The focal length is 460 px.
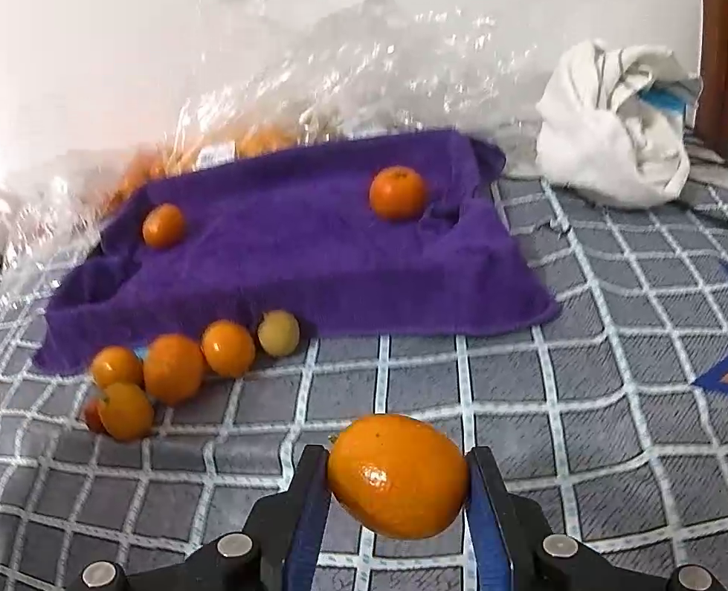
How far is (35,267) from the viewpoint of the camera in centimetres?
43.1

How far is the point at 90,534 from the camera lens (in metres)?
0.189

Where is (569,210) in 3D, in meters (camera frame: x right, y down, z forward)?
(0.157, -0.068, 0.325)

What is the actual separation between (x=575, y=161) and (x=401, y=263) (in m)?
0.177

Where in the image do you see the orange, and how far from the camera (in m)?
(397,475), 0.098 m

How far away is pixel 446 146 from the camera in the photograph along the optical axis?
387 mm

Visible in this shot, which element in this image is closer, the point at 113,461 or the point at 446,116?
the point at 113,461

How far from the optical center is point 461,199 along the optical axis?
310mm

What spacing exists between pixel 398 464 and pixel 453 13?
53.2 centimetres

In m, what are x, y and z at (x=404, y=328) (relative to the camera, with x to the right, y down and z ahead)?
(0.023, 0.018, 0.258)

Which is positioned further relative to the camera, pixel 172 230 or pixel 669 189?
pixel 172 230

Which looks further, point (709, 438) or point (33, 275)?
point (33, 275)

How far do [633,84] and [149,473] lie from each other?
0.451 m

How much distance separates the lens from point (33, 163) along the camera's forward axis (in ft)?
1.972

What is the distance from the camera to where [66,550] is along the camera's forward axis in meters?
0.181

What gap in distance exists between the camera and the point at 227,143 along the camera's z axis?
493mm

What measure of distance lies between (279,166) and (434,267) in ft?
0.791

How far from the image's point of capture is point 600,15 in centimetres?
43.7
